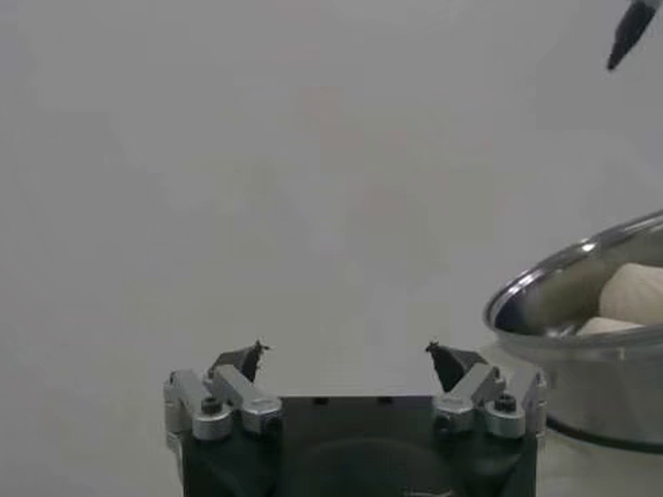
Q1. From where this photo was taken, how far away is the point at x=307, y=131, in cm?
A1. 60.8 cm

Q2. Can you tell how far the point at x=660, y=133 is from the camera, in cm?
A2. 64.4 cm

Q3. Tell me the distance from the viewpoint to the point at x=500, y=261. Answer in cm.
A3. 63.2 cm

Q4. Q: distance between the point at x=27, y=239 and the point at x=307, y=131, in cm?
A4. 39.5 cm

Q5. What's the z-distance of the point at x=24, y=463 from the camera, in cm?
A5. 56.9 cm

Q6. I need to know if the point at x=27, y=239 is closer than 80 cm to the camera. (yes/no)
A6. yes

